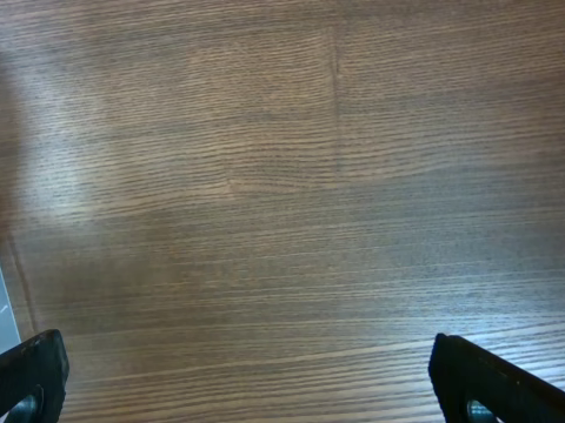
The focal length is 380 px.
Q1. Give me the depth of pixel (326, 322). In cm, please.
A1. Pixel (326, 322) sits about 27.3 cm away.

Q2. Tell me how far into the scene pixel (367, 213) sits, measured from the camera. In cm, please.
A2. It's roughly 26.2 cm from the lens.

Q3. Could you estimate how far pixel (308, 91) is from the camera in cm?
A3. The camera is 24.7 cm from pixel (308, 91).

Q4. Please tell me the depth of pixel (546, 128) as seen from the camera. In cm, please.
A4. Roughly 25.8 cm from the viewpoint.

